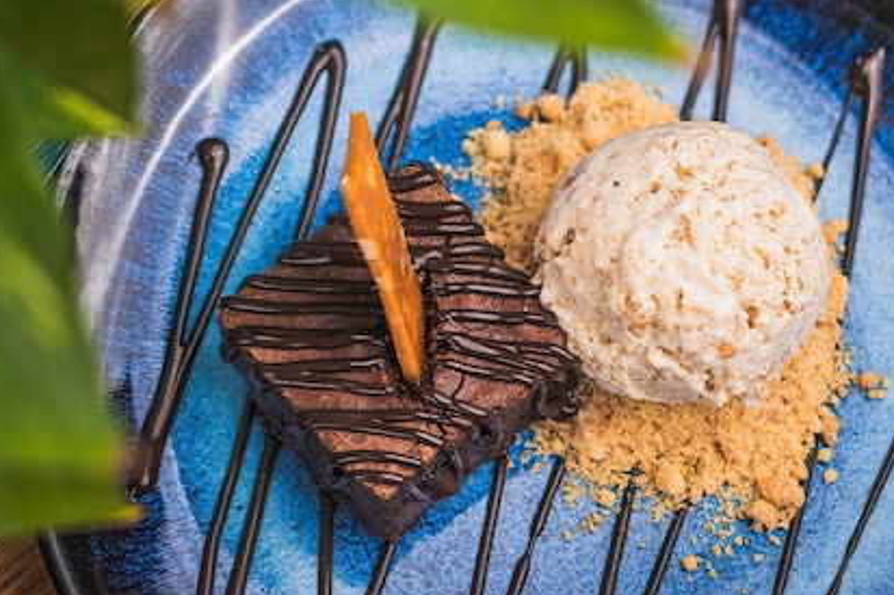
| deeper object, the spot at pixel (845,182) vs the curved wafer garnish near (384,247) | The spot at pixel (845,182). |
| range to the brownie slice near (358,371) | 17.5 inches. |
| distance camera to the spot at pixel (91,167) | 18.5 inches. |
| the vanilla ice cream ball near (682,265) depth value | 17.5 inches. |
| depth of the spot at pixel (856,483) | 18.1 inches. |
